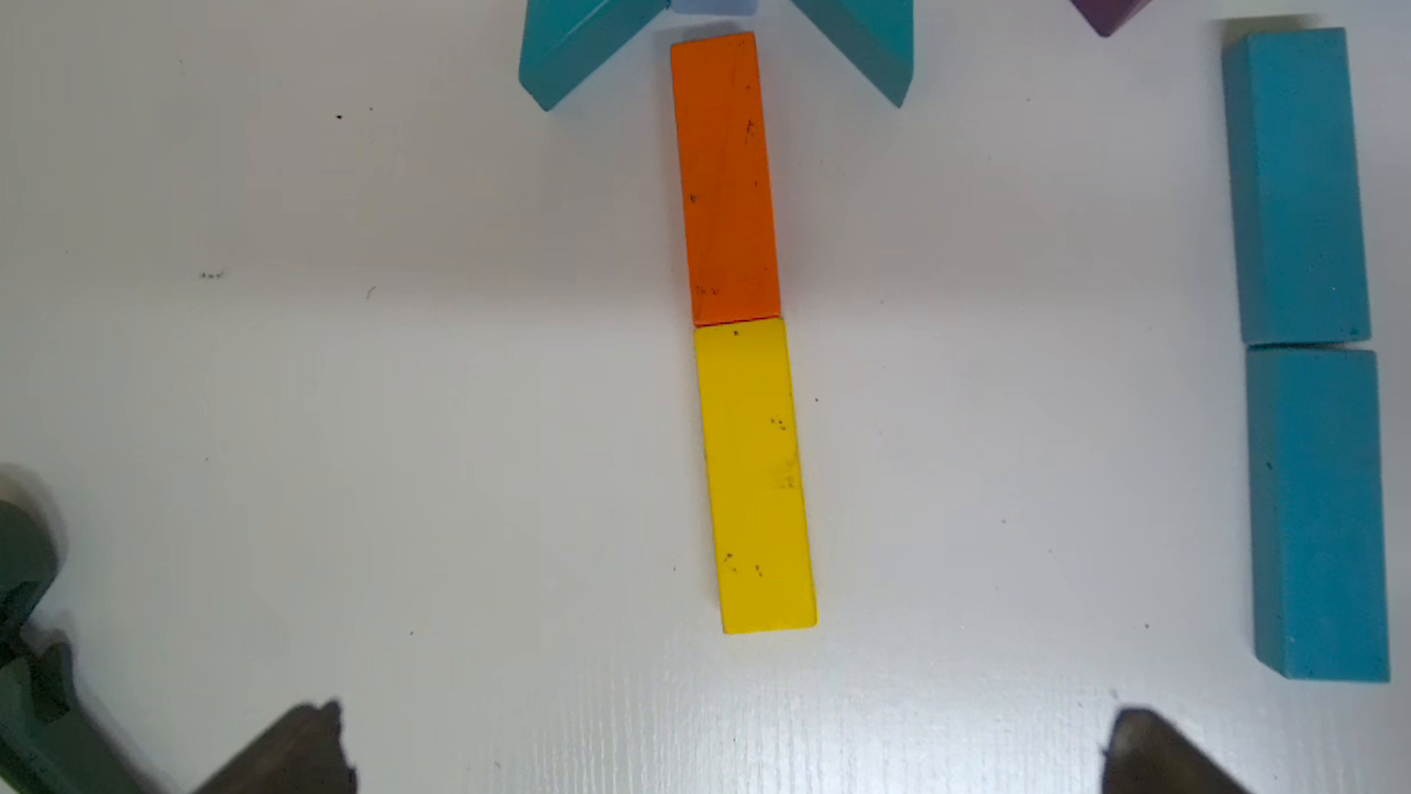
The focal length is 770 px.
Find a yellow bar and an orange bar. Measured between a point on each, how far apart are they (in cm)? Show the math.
Yellow bar: pixel (759, 522), depth ≈ 24.1 cm
Orange bar: pixel (713, 66), depth ≈ 25.4 cm
Offset in the image plane ≈ 13.8 cm
Depth offset = 25.4 - 24.1 = 1.3 cm
Straight-line distance = √(offset in the image plane² + depth offset²) = √(13.8² + 1.3²) = 13.9 cm
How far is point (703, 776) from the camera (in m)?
0.25
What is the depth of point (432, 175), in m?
0.28
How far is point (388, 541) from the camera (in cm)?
26.8
